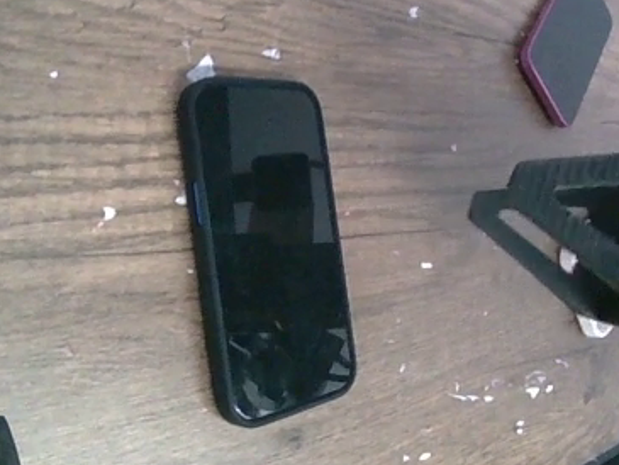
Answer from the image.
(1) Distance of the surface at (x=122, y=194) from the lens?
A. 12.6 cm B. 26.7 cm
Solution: B
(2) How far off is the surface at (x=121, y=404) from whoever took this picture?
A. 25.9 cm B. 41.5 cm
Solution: A
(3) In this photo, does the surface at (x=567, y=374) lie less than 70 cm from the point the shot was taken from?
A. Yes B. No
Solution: A
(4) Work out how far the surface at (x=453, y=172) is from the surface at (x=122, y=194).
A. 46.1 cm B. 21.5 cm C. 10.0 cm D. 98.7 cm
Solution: B
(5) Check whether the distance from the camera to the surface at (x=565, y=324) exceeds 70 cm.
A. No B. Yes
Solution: A
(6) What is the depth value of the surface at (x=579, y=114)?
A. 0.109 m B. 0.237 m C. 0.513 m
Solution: C
